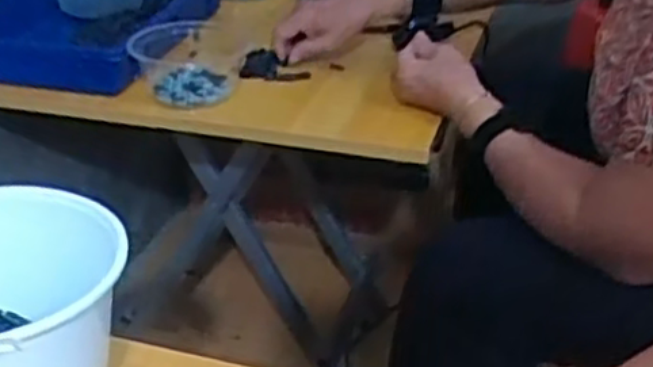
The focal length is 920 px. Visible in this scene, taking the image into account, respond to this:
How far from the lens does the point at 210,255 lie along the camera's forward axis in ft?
5.176

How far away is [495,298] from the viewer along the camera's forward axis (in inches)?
31.42

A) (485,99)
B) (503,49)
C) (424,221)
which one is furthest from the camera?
(424,221)

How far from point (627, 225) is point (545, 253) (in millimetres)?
70

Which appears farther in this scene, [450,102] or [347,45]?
[347,45]

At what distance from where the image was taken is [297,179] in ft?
4.647

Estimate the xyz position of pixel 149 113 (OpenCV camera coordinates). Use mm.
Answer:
(-182, -73, 939)

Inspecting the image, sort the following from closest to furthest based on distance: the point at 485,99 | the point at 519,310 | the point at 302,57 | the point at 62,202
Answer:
the point at 62,202, the point at 519,310, the point at 485,99, the point at 302,57

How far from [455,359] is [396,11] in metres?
0.410

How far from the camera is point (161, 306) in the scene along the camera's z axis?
1.404 m

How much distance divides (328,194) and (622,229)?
29.64 inches

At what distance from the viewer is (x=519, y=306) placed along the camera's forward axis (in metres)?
0.804

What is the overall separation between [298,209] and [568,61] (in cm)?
50.5

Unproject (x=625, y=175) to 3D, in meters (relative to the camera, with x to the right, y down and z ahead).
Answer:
(0.230, -0.005, 0.745)

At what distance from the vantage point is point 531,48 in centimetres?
141.8

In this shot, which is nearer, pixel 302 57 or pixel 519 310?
pixel 519 310

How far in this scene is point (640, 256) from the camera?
77.0 centimetres

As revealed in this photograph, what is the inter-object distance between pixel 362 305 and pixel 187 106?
601mm

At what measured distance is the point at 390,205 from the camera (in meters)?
1.561

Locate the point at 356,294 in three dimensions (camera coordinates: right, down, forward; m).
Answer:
(0.046, 0.171, 1.421)

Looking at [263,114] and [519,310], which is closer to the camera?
[519,310]

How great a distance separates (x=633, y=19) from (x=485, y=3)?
0.842ft

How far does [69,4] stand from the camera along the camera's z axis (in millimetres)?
1078
